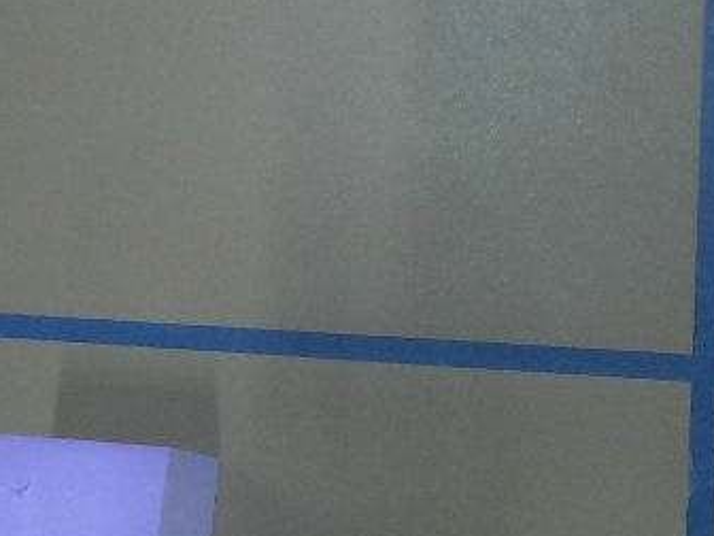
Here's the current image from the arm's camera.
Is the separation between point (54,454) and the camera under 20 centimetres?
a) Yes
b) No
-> b
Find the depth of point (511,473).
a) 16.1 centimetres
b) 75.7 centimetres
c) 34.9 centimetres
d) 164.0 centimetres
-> c
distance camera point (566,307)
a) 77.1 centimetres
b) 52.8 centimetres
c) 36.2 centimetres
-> c
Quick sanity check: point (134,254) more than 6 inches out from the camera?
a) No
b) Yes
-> b
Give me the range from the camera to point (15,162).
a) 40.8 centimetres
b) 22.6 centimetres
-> a
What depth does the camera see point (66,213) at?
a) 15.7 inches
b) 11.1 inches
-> a
